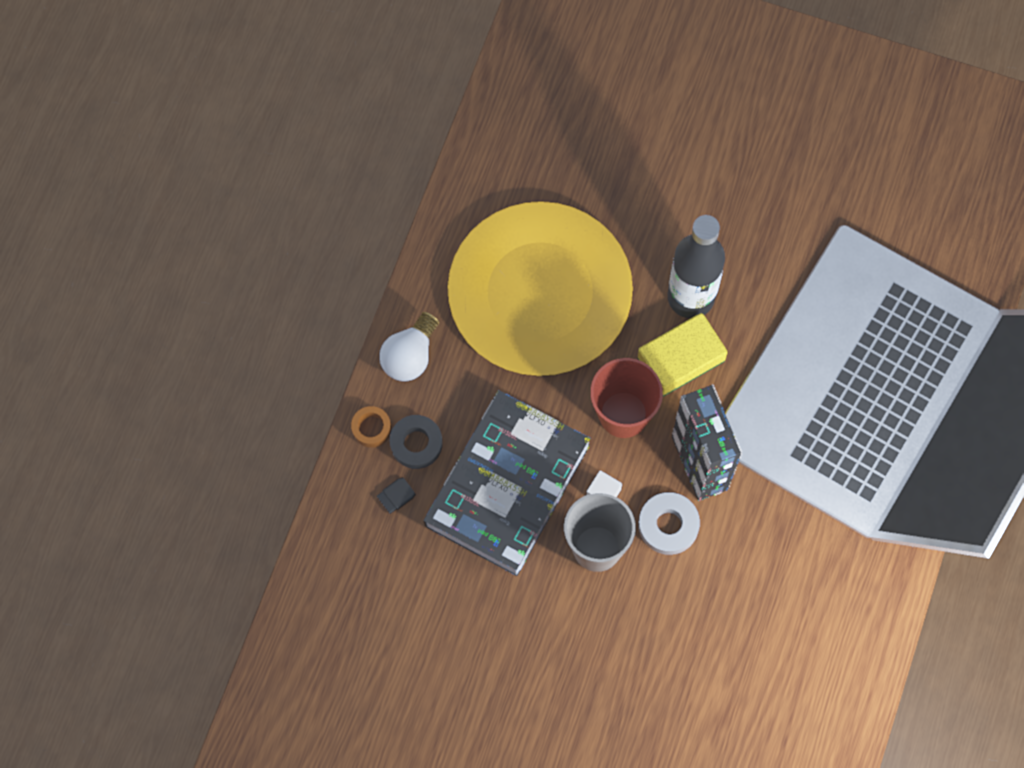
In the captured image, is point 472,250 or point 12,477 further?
point 12,477

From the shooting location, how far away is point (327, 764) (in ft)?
7.374

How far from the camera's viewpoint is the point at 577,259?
95.44 inches

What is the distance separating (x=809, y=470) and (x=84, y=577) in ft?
3.981

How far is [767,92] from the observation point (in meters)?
2.493

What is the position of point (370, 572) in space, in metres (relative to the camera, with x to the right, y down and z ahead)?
(-0.170, 0.227, 2.314)

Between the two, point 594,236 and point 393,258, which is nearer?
point 594,236

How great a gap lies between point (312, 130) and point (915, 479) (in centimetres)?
130.7

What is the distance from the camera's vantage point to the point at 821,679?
2.268 metres

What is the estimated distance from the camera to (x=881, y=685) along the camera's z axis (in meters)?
2.265

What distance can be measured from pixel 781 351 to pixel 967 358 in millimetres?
228

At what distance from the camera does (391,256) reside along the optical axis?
311.0 centimetres

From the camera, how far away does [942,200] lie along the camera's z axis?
244.5 cm

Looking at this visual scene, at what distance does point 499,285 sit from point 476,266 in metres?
0.038

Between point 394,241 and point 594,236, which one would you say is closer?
point 594,236

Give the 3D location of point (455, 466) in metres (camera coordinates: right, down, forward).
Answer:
(-0.068, 0.099, 2.315)

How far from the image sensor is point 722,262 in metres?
2.271
